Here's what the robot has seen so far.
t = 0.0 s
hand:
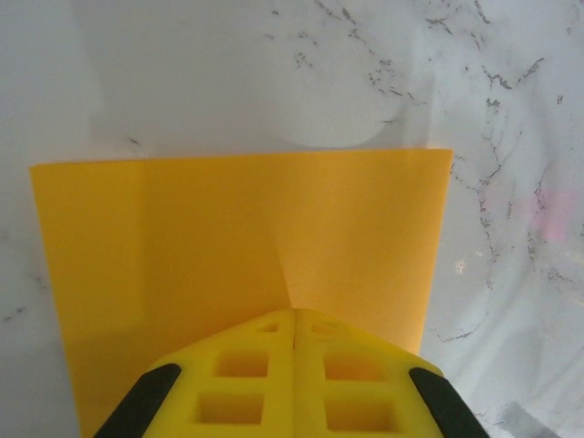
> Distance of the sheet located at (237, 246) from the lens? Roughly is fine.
8 cm
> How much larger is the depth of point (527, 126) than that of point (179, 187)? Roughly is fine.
5 cm
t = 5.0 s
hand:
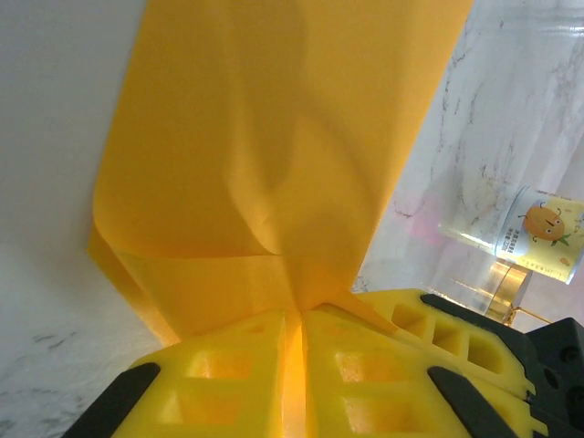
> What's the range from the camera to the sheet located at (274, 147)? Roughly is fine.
8 cm
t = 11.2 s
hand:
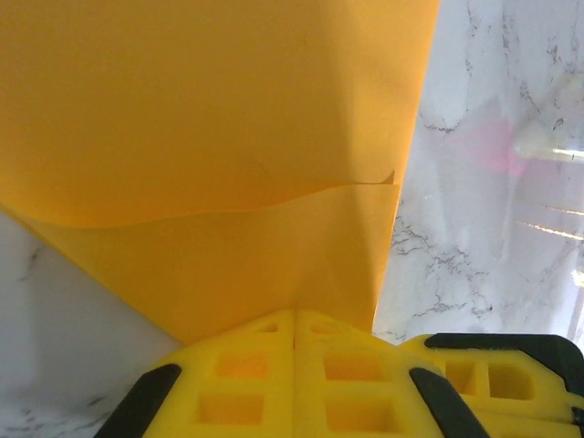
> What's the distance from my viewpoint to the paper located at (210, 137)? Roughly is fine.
7 cm
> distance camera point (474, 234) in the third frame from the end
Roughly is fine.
12 cm
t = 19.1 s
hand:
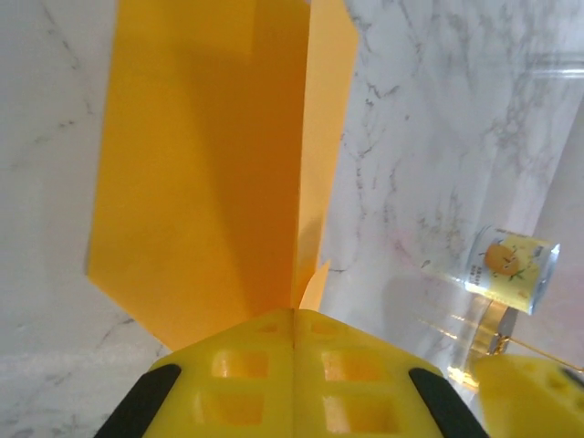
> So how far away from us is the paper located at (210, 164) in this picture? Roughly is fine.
12 cm
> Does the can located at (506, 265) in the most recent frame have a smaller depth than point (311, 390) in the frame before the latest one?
No
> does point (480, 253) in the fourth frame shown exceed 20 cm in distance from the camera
Yes
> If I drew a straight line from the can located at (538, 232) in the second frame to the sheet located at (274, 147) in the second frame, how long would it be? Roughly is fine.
32 cm
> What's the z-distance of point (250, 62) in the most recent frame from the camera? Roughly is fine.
12 cm
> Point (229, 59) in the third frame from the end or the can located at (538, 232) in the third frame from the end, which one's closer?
Point (229, 59) in the third frame from the end
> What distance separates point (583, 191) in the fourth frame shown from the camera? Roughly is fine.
59 cm
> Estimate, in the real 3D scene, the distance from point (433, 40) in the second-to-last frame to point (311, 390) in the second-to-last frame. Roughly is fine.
10 cm
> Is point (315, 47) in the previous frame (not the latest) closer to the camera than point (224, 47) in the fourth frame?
Yes
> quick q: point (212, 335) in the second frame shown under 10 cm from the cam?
Yes
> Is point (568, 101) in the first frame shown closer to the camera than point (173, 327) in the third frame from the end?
No
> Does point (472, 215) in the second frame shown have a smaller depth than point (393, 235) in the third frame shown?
No
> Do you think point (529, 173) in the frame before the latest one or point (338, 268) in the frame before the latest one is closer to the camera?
Point (338, 268) in the frame before the latest one
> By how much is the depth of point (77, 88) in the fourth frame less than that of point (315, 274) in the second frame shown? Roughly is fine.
2 cm
